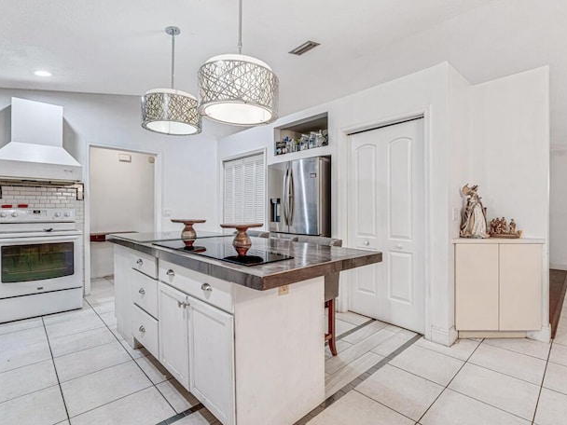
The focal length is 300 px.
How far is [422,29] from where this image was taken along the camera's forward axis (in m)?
2.70

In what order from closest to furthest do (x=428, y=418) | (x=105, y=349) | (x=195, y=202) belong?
(x=428, y=418), (x=105, y=349), (x=195, y=202)

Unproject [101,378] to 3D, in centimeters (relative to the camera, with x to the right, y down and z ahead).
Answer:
(-128, 117, 211)

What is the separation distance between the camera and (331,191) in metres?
3.52

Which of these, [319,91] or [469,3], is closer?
[469,3]

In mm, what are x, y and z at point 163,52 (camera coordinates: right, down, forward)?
(-1147, -1531, 2878)

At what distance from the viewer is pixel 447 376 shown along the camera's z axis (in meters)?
2.13

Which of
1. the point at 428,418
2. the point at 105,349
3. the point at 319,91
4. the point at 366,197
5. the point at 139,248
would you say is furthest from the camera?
the point at 319,91

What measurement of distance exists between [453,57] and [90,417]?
4221mm

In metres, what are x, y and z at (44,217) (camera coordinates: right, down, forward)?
(-2.92, 0.06, 3.65)

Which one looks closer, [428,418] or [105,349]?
[428,418]

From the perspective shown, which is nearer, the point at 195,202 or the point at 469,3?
the point at 469,3

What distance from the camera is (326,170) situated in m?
3.51

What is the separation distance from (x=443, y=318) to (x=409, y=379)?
774mm

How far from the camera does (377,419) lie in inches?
67.0

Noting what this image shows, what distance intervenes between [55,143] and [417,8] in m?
4.09

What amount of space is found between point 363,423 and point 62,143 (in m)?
4.55

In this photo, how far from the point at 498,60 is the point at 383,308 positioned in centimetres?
279

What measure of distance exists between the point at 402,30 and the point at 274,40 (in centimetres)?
114

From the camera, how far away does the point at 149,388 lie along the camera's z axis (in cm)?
199

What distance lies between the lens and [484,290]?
2.70 meters

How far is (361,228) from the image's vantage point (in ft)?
10.8

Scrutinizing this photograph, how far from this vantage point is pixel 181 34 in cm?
256
